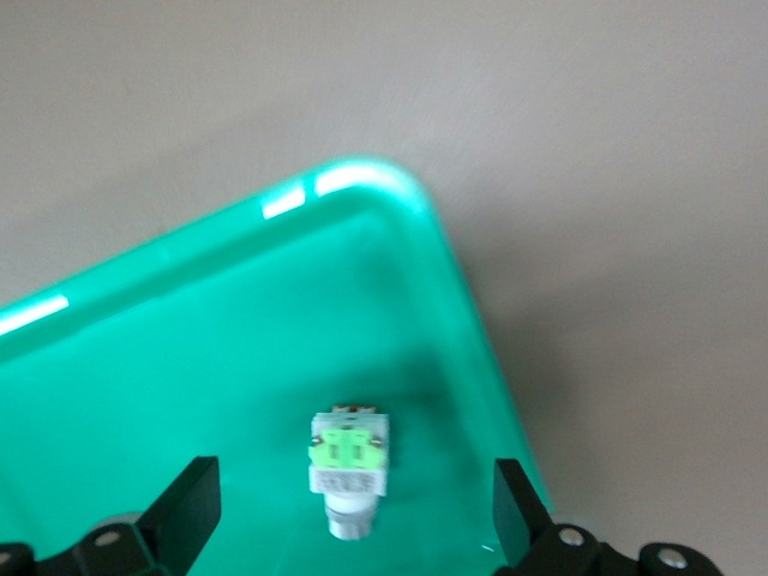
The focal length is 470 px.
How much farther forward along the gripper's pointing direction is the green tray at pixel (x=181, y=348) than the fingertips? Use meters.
About 0.092m.
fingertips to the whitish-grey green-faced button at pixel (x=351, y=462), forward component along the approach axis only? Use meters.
Roughly 0.063m ahead of the tips.
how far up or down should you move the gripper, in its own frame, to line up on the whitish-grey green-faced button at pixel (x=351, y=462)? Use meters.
You'd move 0.027m down.
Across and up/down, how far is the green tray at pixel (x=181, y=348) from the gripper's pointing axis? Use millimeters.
The gripper should go 103mm left and 24mm up.
